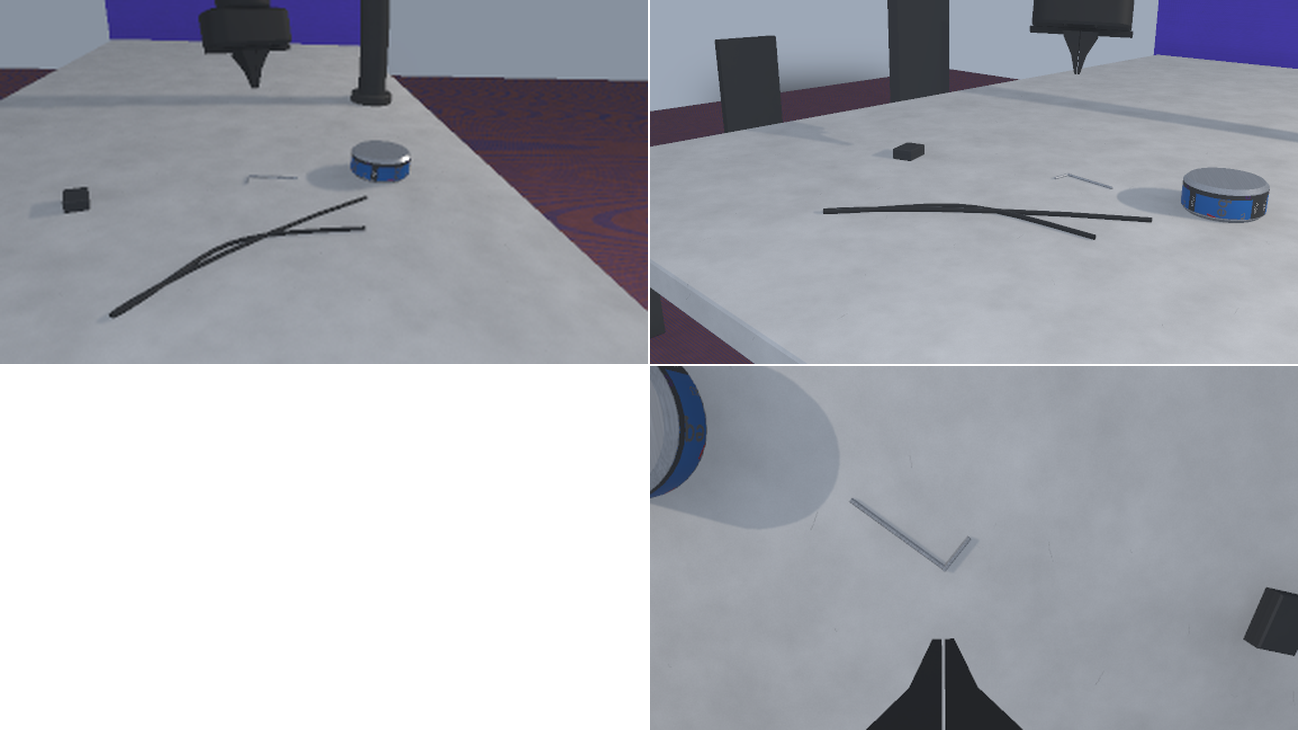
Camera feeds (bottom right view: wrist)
Input: tcp to the hex key at (x=909, y=542) along the approach axis, how far
A. 231 mm B. 118 mm
Output: B.
Input: How far is the block at (x=1281, y=621) from my fingertips?
A. 242 mm B. 160 mm
Output: A.
Input: Before grasping the hex key at (x=909, y=542), should you move the gripper right?
A. No B. Yes
Output: A.
